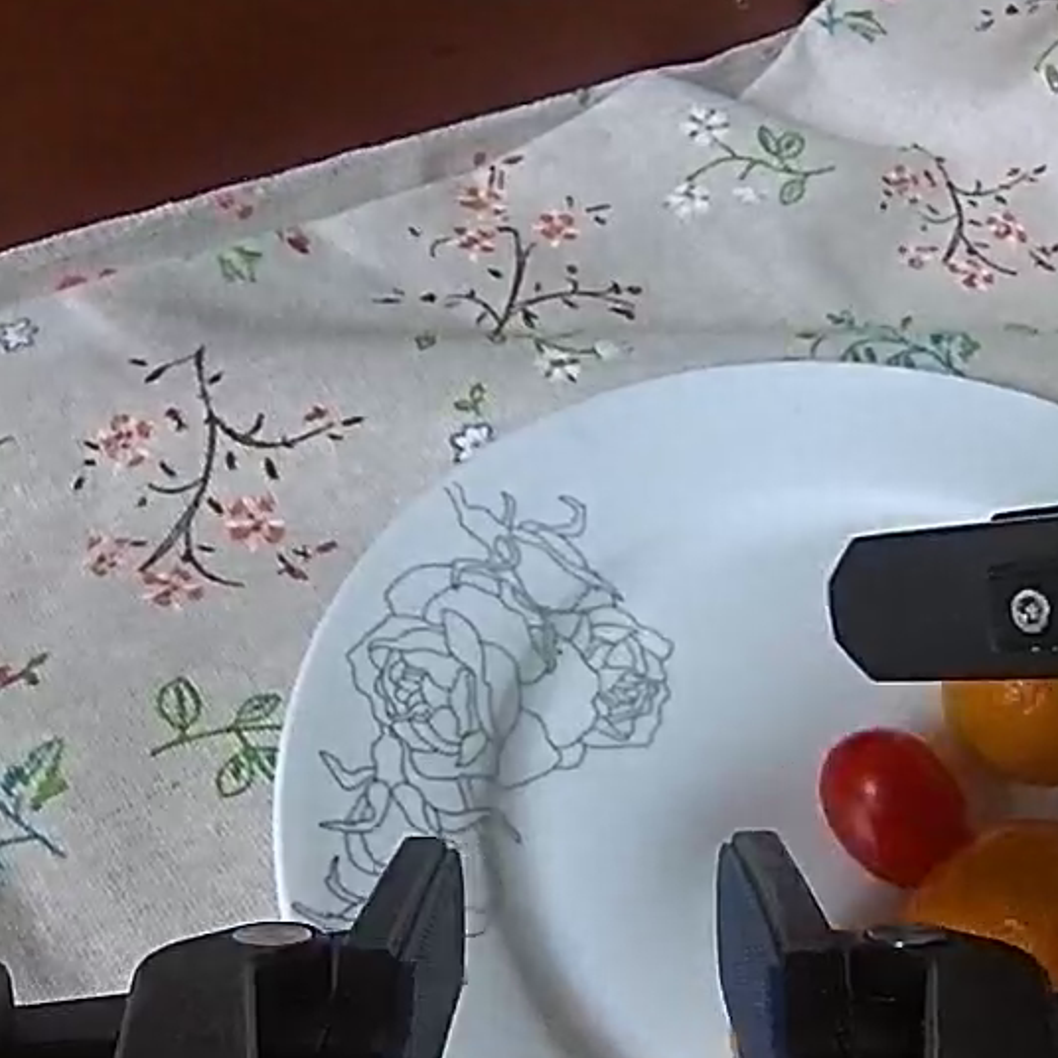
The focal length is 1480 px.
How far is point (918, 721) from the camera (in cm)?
24.5
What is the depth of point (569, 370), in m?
0.288
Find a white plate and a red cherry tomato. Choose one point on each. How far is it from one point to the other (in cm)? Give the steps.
White plate: at (589, 636), depth ≈ 25.0 cm
Red cherry tomato: at (895, 806), depth ≈ 21.1 cm
Difference in the image plane ≈ 5.0 cm
Depth difference = 25.0 − 21.1 = 3.9 cm
Distance = √(difference in the image plane² + depth difference²) = √(5.0² + 3.9²) = 6.3 cm
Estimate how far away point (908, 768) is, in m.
0.215
